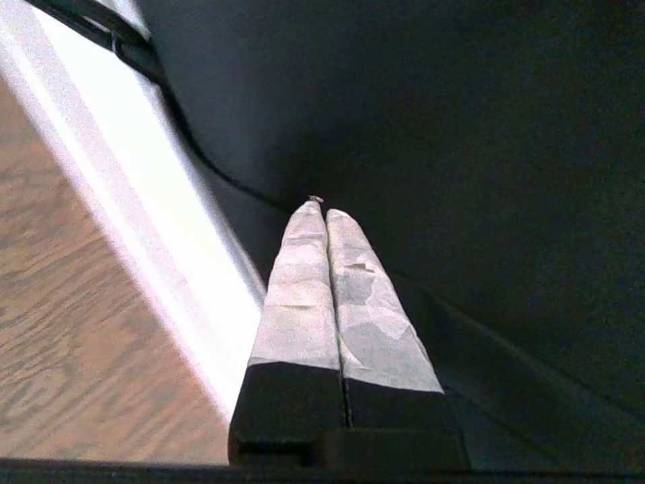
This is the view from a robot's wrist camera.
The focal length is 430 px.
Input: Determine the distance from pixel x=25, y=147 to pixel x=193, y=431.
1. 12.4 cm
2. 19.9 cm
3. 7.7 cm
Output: 2. 19.9 cm
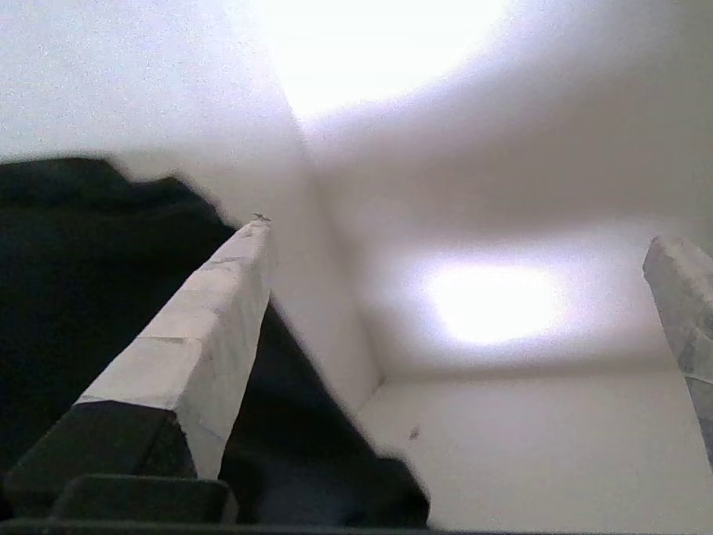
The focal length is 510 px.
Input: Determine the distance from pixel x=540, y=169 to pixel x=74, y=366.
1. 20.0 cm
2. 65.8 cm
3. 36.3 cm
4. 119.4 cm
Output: 3. 36.3 cm
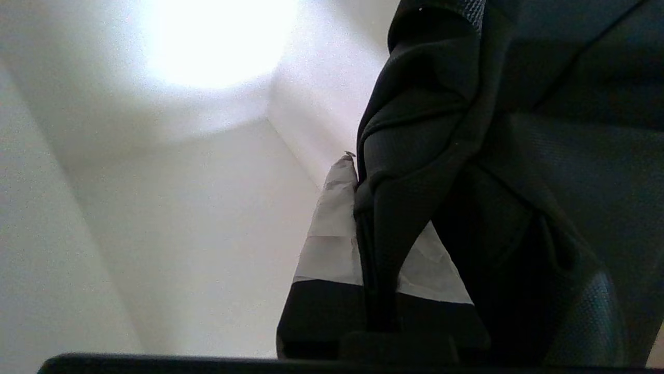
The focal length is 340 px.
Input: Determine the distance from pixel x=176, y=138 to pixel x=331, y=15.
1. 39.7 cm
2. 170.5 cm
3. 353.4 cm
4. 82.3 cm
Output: 1. 39.7 cm
